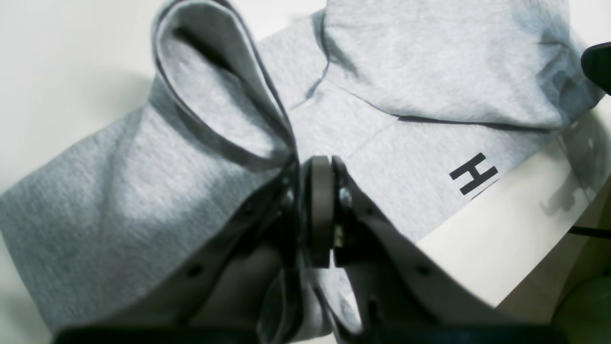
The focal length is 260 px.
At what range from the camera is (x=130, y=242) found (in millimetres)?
132

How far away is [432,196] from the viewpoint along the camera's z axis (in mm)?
192

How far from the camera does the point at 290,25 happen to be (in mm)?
180

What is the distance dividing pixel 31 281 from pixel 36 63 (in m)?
0.130

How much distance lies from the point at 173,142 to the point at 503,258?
24.7 cm

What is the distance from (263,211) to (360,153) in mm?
117

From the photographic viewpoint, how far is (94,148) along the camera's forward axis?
0.153 m

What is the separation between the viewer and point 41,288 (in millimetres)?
145

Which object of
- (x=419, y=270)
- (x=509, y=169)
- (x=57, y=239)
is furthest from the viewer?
(x=509, y=169)

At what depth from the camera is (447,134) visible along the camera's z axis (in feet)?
0.649

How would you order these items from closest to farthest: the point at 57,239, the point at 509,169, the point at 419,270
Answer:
the point at 419,270
the point at 57,239
the point at 509,169

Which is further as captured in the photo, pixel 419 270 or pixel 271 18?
pixel 271 18

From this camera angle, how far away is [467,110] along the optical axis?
0.629 feet

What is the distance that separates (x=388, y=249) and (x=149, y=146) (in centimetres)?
14.1

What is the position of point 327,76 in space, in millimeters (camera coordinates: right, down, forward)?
(12, -69, 182)

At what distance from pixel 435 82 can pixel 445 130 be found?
0.037 meters

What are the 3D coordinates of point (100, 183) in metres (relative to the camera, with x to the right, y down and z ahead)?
(-0.122, 0.005, 0.150)

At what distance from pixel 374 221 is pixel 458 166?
15.1cm

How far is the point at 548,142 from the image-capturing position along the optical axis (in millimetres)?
207

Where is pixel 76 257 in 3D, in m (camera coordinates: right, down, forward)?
(-0.134, 0.047, 0.146)

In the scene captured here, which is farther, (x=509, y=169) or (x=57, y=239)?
(x=509, y=169)

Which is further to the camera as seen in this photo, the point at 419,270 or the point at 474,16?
the point at 474,16

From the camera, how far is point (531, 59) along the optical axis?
204 mm
